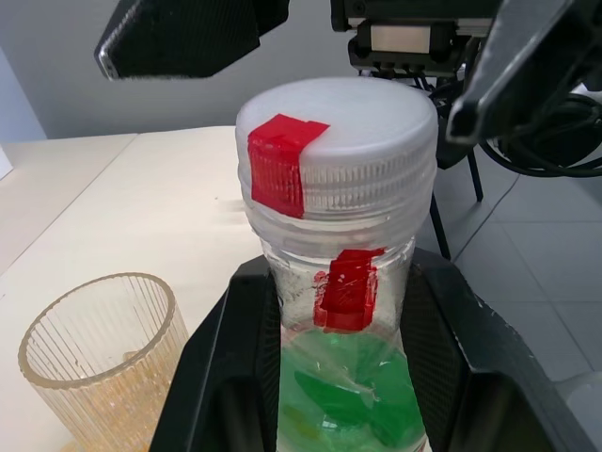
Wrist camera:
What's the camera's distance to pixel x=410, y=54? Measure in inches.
4.4

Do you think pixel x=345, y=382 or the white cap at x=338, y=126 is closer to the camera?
white cap at x=338, y=126

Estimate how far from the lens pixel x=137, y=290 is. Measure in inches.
8.0

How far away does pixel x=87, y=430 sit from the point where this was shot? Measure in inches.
6.6

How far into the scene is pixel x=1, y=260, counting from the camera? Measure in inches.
14.9

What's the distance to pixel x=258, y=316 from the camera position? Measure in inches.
2.6

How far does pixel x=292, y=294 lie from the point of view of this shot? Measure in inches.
3.0

